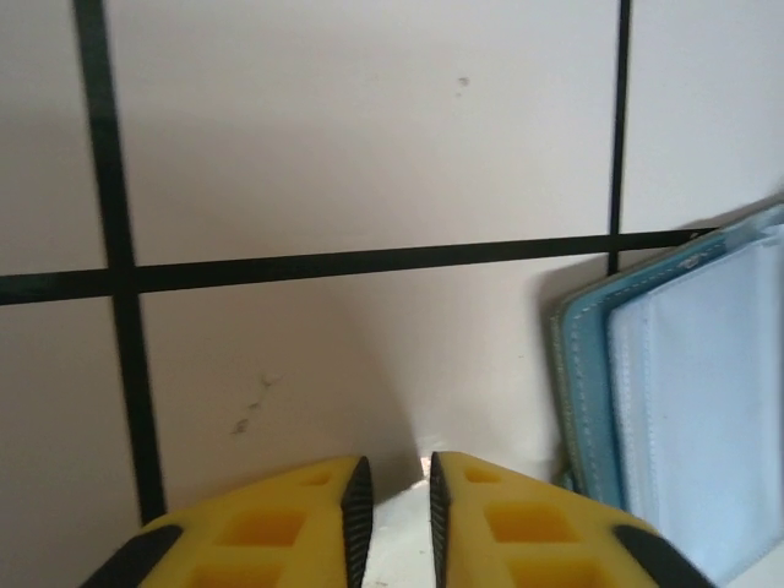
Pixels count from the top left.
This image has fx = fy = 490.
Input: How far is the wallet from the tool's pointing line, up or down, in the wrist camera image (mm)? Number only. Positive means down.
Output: -9
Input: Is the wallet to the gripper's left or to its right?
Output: right
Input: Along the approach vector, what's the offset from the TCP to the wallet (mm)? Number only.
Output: 31
